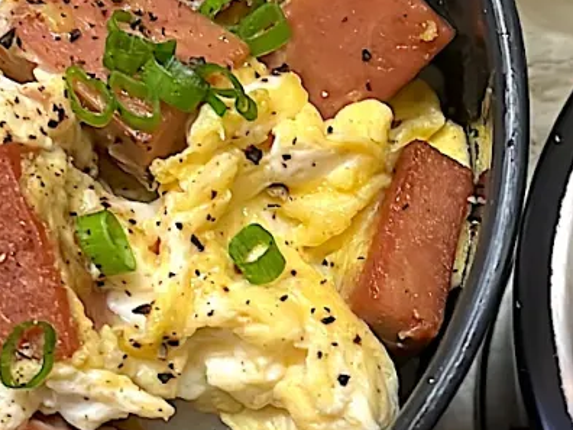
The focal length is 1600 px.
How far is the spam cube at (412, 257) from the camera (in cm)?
19.1
